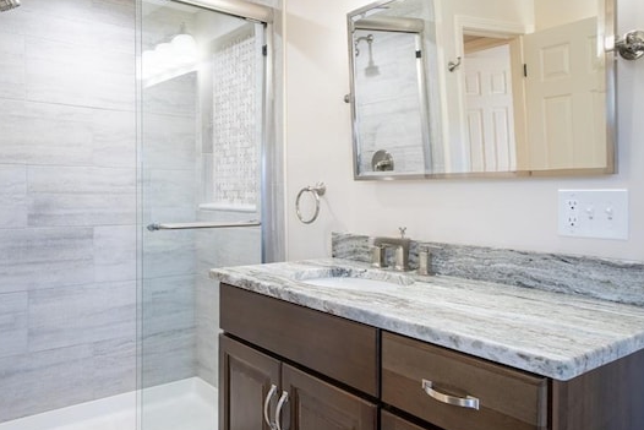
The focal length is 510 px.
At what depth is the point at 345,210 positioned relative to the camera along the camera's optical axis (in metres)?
1.98

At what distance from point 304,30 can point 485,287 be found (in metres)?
1.37

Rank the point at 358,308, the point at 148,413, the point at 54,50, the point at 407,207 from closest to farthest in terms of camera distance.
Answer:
the point at 358,308
the point at 407,207
the point at 148,413
the point at 54,50

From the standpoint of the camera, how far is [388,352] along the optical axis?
105cm

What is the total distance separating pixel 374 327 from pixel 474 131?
2.27 feet

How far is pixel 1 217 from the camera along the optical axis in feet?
7.98

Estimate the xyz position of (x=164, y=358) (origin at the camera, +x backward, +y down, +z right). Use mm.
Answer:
(-2240, 622, -684)

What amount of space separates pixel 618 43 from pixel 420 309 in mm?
748

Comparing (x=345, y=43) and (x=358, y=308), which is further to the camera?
(x=345, y=43)

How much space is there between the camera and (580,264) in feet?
3.98

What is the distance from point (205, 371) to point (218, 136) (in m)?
1.05

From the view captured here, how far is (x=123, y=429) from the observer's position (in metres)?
2.59

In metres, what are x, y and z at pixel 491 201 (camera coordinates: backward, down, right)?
(-1.44, -0.04, 0.48)

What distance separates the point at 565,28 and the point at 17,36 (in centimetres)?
242

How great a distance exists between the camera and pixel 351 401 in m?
1.12

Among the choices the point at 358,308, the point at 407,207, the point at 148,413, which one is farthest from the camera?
the point at 148,413

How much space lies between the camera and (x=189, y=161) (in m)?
2.23

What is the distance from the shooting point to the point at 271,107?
7.66 feet

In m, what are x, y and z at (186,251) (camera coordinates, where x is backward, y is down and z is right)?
(-2.26, 0.16, -0.60)

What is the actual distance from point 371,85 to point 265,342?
966mm

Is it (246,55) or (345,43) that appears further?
(246,55)

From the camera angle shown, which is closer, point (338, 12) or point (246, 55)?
point (338, 12)

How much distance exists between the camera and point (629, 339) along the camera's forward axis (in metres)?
0.88
